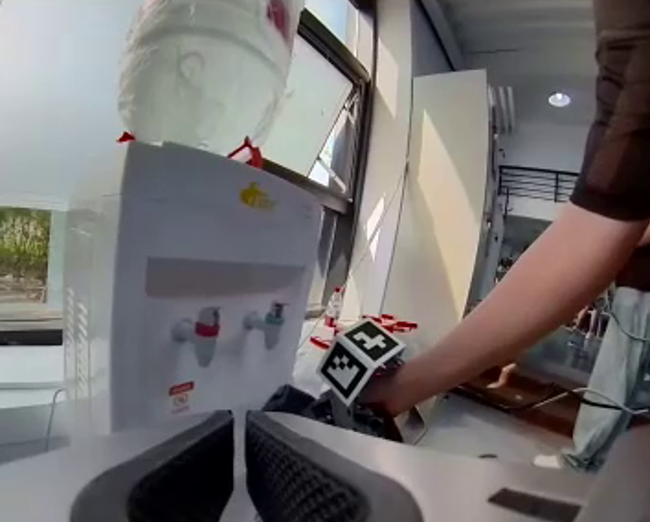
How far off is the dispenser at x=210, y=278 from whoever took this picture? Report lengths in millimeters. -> 271 mm
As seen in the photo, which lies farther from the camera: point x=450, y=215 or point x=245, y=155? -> point x=450, y=215
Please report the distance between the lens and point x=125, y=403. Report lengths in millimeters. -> 197 mm
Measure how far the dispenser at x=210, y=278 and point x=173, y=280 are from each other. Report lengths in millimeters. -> 45 mm
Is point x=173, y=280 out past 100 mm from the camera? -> yep
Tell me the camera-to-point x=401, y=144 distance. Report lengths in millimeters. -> 1568 mm
